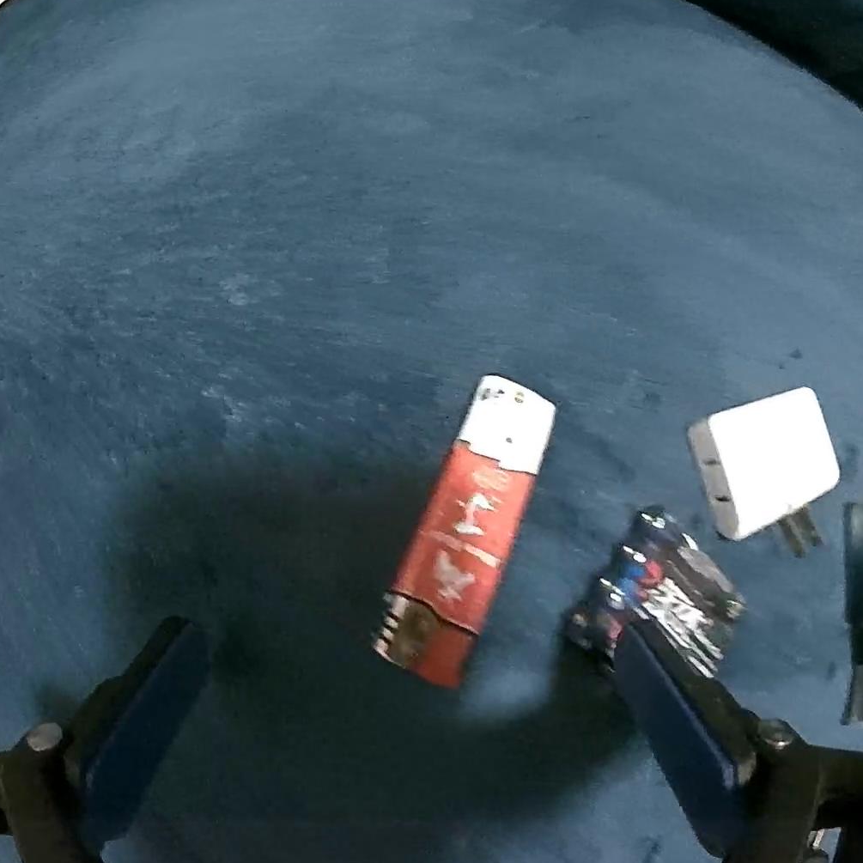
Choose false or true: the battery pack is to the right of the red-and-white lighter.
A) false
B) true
B

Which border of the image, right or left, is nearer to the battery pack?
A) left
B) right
B

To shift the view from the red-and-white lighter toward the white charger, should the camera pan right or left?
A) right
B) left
A

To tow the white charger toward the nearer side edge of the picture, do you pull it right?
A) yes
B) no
A

